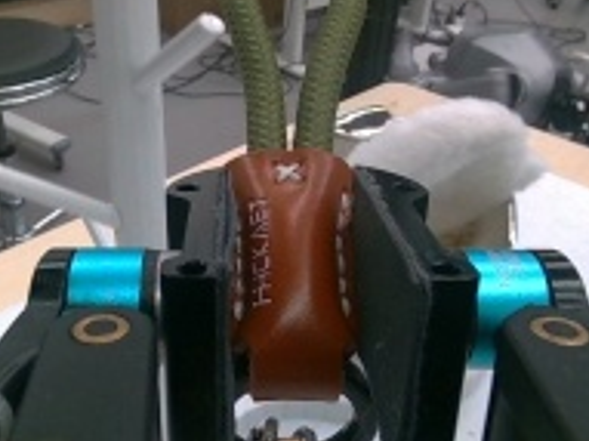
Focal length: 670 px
Distance, point (544, 186) to point (454, 294)? Use centimetres.
52.7
Depth difference? point (541, 10) vs. point (454, 294). Use centimetres.
346.4
how far apart point (60, 81) and point (541, 10)
Use centimetres.
311.5
What distance is point (60, 81) from the camera at? Use centimetres.
102.4
From this vantage point, how far off is point (550, 371)? Use centimetres.
6.9
Which object lies further away from the lens, point (195, 414) or point (544, 186)?
point (544, 186)
